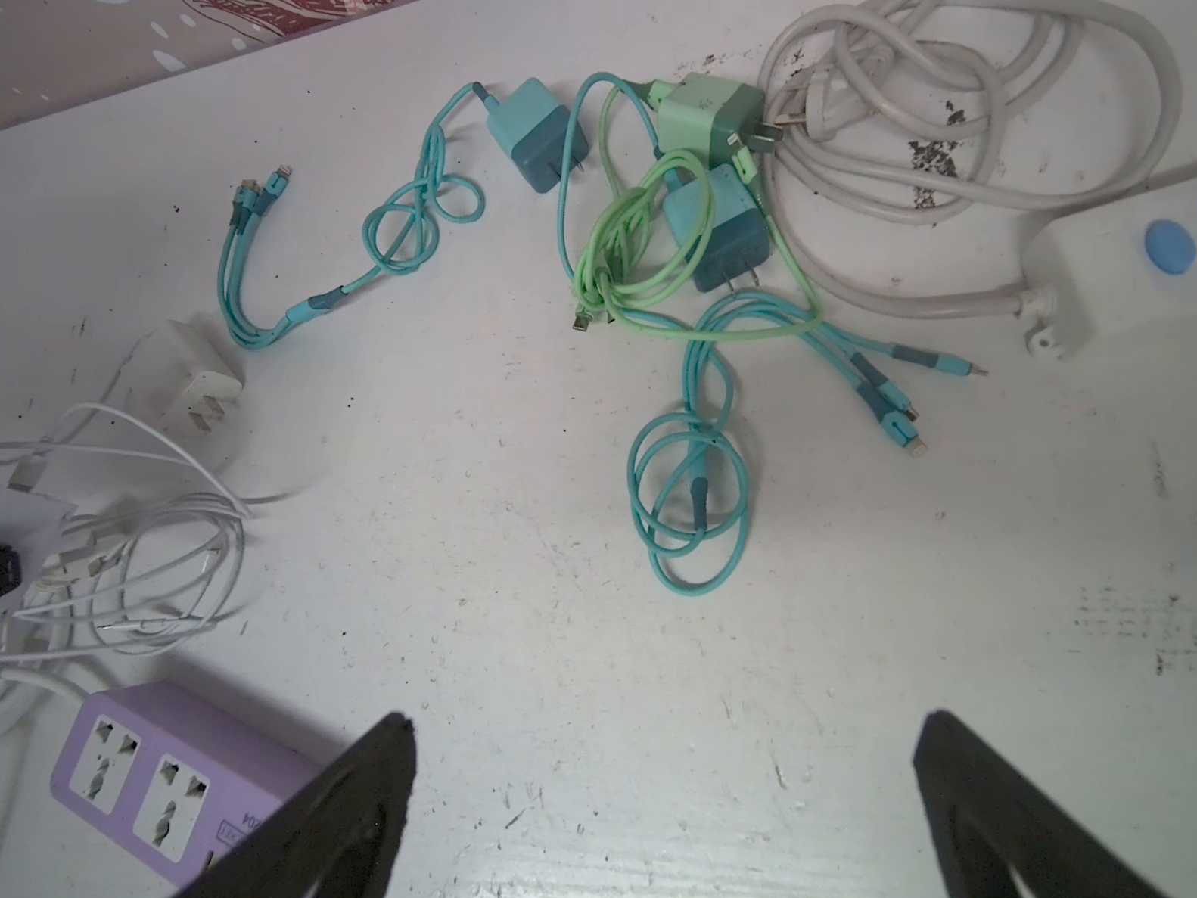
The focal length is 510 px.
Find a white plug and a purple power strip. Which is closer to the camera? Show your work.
White plug: pixel (184, 386), depth ≈ 33.1 cm
Purple power strip: pixel (165, 773), depth ≈ 24.4 cm
Comparison: 24.4 < 33.1
Closer to the camera: purple power strip
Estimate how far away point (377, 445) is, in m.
0.295
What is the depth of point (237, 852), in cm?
6.3
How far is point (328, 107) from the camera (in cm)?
37.5
